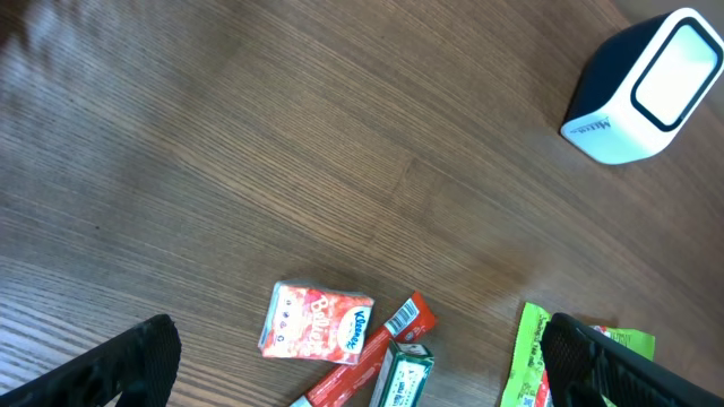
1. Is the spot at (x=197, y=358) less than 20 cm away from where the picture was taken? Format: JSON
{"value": false}
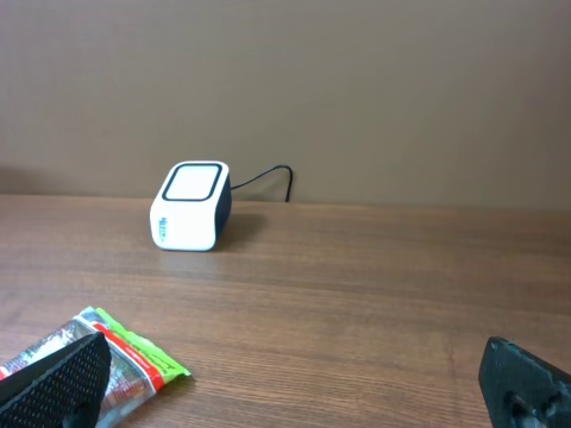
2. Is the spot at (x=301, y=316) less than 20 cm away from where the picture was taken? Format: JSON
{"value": false}
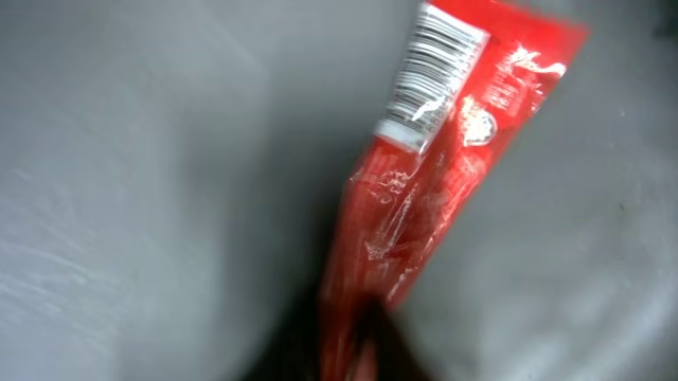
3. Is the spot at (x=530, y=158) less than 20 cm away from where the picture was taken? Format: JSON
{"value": true}
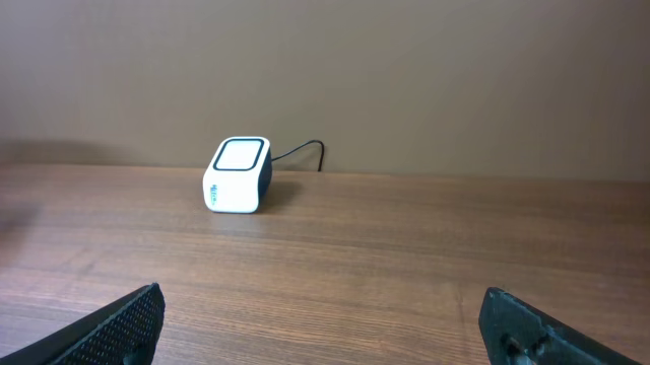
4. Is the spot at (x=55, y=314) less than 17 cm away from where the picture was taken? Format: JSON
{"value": false}
